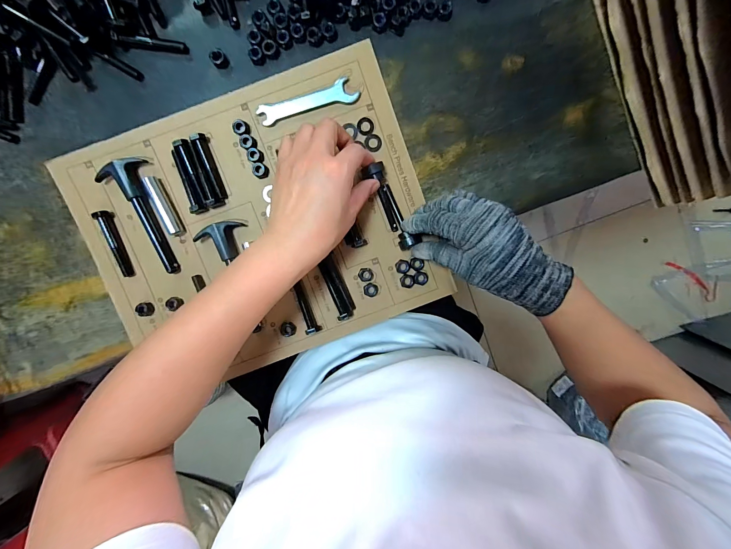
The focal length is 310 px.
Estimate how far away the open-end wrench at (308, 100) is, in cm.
34.9
